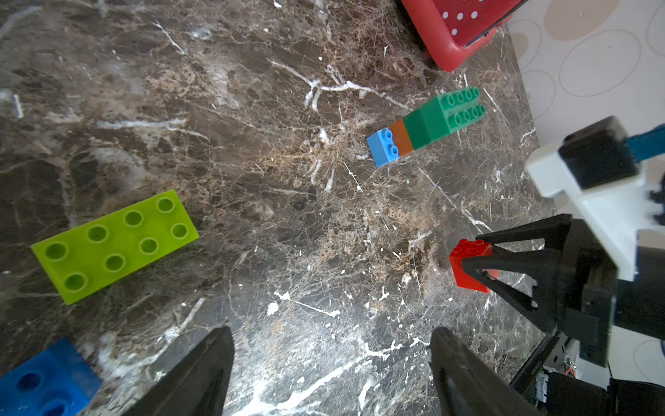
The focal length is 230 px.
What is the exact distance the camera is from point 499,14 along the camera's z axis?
0.258 m

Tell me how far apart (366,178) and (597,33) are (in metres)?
0.588

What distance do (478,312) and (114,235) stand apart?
15.00 inches

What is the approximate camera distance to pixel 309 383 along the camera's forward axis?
0.610 ft

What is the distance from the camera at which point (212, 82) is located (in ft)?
0.589

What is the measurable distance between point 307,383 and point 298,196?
141 millimetres

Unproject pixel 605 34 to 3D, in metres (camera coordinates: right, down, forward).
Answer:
(0.513, -0.306, 0.448)

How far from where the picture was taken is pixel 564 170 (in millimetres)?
159

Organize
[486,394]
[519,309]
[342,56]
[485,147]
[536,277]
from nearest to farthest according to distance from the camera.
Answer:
1. [486,394]
2. [536,277]
3. [519,309]
4. [342,56]
5. [485,147]

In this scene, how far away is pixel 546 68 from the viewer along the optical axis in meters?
0.519

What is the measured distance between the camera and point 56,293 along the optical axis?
0.123m

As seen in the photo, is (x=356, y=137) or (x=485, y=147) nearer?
(x=356, y=137)

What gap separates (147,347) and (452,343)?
16.7 cm

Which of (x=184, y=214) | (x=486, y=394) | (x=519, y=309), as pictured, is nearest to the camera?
(x=486, y=394)

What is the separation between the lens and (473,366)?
72mm

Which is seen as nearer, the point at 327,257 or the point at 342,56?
the point at 327,257

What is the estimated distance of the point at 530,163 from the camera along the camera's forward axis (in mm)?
174

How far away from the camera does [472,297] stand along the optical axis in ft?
1.021

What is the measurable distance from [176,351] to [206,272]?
47 millimetres

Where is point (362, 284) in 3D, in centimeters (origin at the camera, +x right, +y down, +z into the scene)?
(2.9, 6.9, 22.5)

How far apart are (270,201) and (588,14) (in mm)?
699

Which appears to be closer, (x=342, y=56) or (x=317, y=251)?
(x=317, y=251)

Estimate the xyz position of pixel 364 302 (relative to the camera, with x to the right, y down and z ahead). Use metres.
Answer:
(0.030, 0.084, 0.223)
